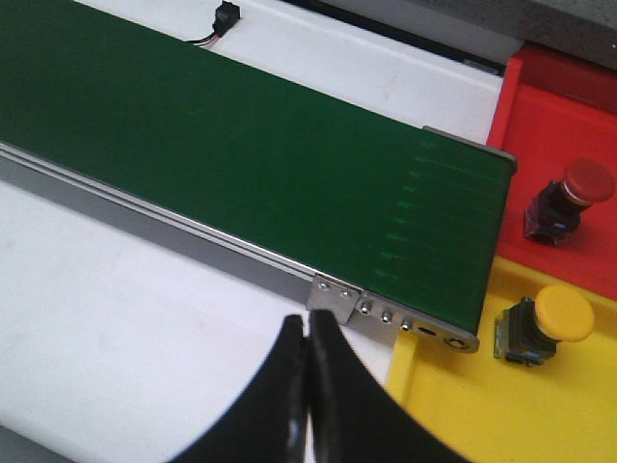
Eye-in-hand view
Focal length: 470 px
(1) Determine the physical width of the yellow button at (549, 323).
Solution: The yellow button at (549, 323): about 3.7 cm.
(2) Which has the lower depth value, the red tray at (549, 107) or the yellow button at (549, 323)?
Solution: It's the yellow button.
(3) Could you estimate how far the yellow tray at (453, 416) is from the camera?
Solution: I'd estimate 34.4 cm.
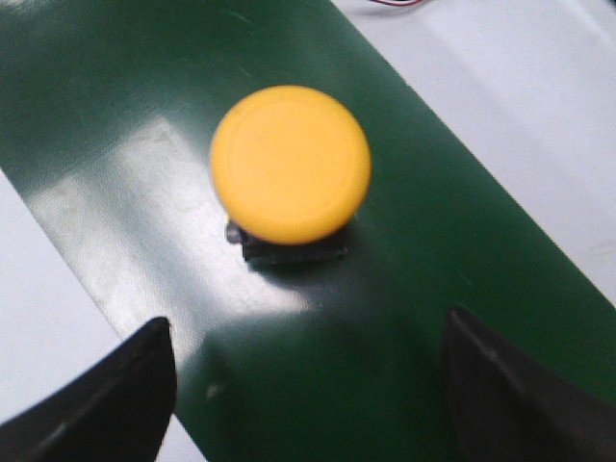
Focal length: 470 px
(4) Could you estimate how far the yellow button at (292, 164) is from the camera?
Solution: I'd estimate 10.8 cm.
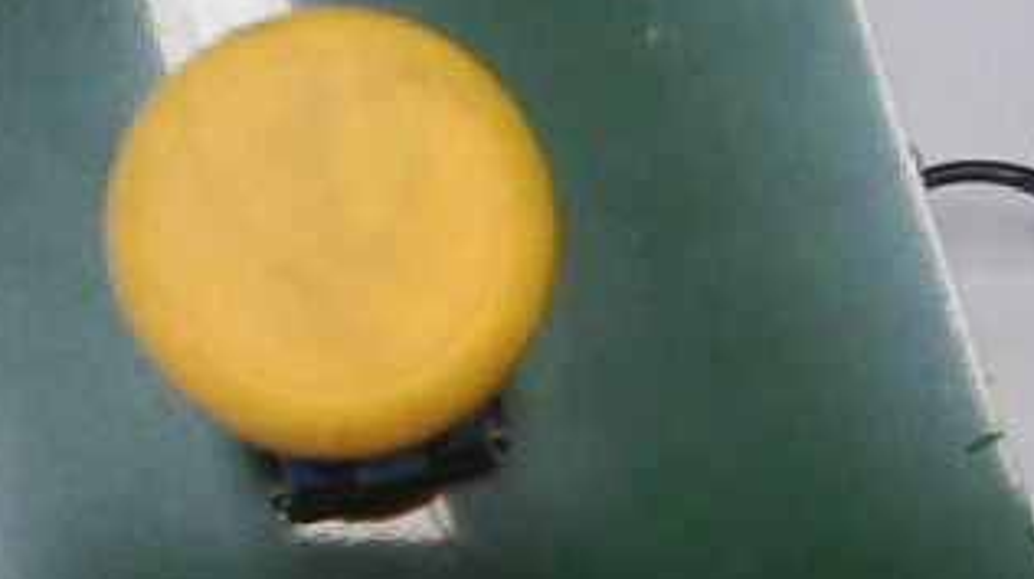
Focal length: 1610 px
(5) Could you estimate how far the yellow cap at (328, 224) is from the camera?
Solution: I'd estimate 14.0 cm.
